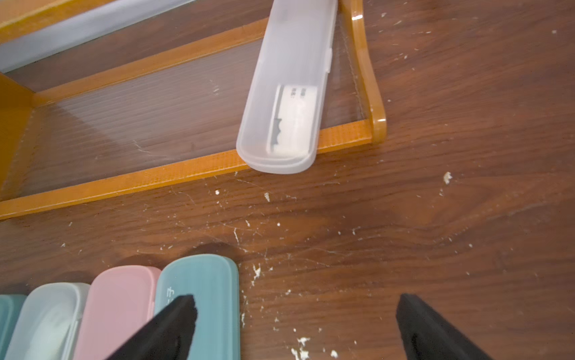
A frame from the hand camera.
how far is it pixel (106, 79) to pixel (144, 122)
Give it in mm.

About 127 millimetres, straight-line.

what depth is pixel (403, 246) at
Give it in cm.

It's about 19.1 centimetres away.

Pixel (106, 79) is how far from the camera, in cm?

Close to 35.7 centimetres.

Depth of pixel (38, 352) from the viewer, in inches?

That's 8.4 inches.

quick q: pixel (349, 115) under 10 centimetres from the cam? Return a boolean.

false

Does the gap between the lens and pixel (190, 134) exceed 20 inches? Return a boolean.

false

